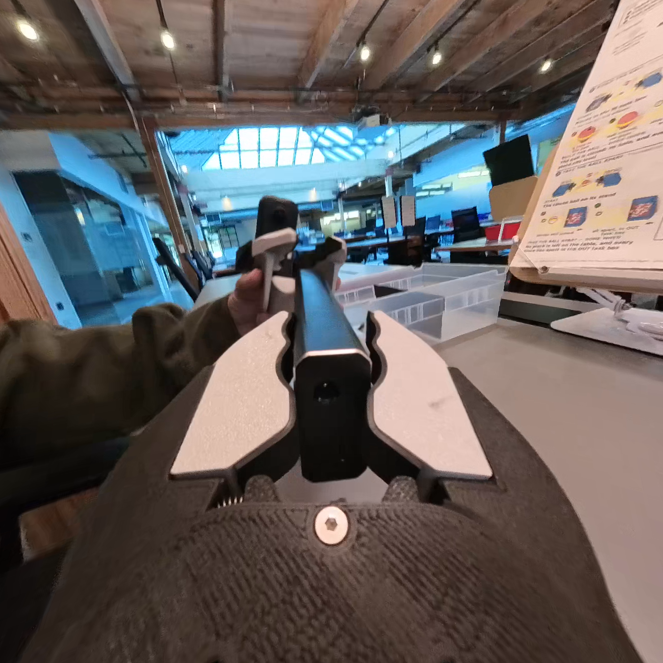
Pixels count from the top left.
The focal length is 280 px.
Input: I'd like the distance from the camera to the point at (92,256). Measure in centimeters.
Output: around 450.2 cm
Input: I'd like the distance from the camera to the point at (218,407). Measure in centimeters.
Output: around 7.7 cm
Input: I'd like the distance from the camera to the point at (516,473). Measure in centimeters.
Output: around 6.2 cm
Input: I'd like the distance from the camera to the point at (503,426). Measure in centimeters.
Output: around 7.3 cm
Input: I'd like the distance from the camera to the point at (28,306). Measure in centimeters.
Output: around 64.9 cm
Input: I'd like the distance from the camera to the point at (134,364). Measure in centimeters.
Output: around 32.0 cm
